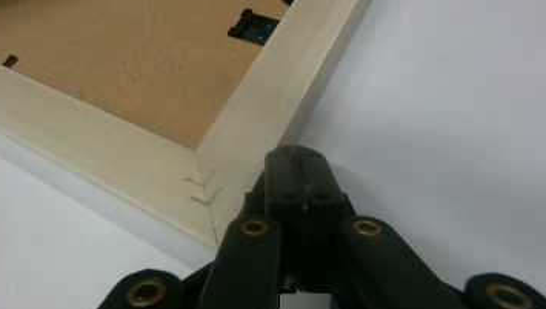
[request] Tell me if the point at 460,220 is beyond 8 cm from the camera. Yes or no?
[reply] Yes
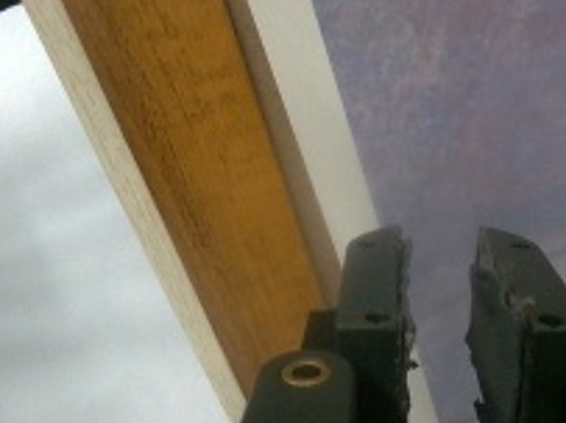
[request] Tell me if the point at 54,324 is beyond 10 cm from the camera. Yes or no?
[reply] Yes
